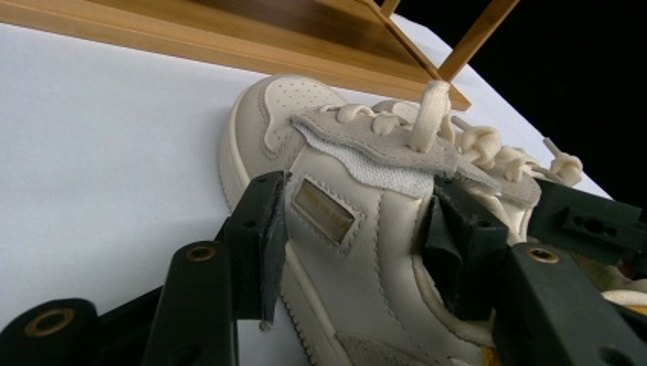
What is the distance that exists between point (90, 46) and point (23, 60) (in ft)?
0.099

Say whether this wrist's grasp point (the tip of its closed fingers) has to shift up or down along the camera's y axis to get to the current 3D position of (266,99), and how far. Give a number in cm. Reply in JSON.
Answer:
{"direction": "up", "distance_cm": 3.9}

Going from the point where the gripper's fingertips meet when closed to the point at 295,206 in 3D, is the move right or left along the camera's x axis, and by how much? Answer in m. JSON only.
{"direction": "left", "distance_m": 0.018}

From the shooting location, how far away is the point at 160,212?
0.397 feet

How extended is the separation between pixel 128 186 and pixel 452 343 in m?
0.117

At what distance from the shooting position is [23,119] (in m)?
0.120

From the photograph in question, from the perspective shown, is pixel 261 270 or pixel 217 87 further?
pixel 217 87

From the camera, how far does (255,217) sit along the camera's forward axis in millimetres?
73

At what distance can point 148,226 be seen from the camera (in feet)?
0.379

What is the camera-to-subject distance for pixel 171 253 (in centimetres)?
11.3

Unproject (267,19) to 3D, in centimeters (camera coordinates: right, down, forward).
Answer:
(-4.5, -13.2, 26.6)

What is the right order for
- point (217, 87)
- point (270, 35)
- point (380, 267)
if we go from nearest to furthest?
point (380, 267) < point (217, 87) < point (270, 35)

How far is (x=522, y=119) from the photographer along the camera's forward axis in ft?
1.483

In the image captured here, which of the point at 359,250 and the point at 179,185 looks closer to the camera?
the point at 359,250

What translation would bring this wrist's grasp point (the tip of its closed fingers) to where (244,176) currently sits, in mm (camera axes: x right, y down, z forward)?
(-37, -10, 4)

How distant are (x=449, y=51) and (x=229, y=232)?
0.544 m

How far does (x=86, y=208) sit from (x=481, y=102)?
1.375 feet

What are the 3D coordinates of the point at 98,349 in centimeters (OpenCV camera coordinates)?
(-4.0, 3.0, 5.8)

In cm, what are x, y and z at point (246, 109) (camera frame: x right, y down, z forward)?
(-3.0, -2.9, 13.0)

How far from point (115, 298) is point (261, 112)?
77 mm

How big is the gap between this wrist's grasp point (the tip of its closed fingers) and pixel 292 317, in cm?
4.5

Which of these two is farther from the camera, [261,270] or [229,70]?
[229,70]

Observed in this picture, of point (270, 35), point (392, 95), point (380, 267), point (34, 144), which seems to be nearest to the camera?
point (380, 267)

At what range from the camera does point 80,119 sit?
0.130 metres

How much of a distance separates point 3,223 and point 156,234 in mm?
40

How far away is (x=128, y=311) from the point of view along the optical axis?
0.208 feet

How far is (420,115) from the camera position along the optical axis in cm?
8.6
